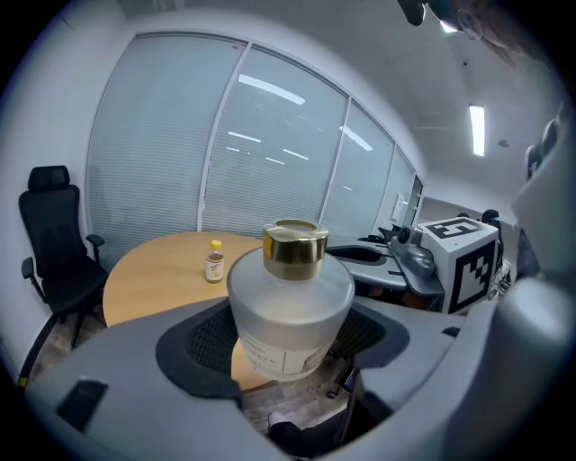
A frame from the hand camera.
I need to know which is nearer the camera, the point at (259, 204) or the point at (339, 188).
point at (259, 204)
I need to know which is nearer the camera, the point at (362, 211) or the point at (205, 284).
point at (205, 284)
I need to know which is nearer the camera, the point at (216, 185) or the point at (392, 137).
point at (216, 185)
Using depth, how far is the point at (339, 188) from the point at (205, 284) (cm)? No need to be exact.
141
